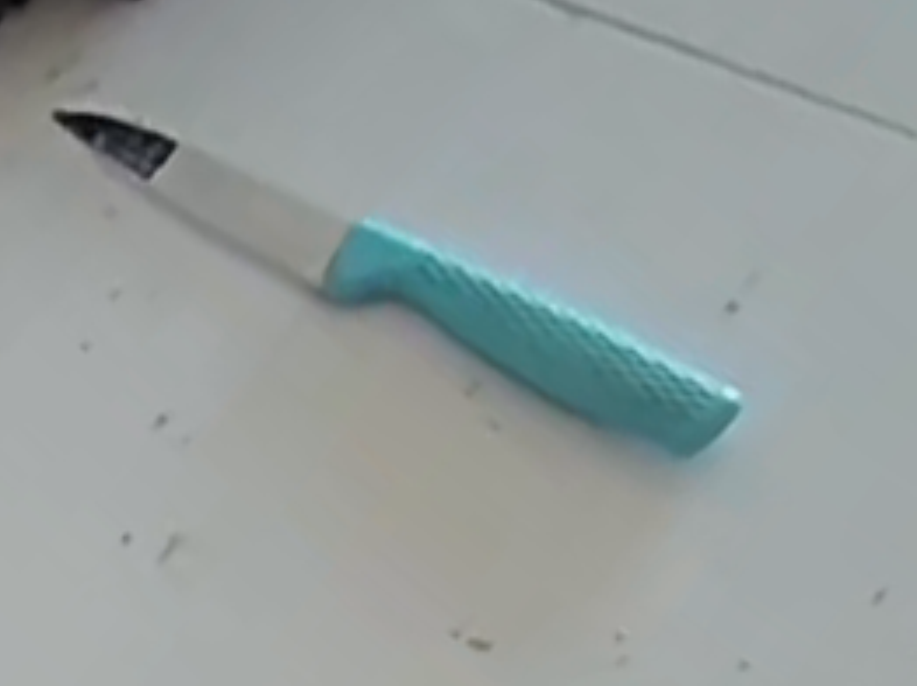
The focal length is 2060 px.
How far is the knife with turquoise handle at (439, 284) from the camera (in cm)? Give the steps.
Endpoints: (56, 120), (723, 435)
Physical size ≈ 17.7 cm
Apparent size = √((723 − 56)² + (435 − 120)²) = 738 px
Distance from the camera = focal length × physical size / apparent size = 2060 × 17.7 / 738 = 49.4 cm
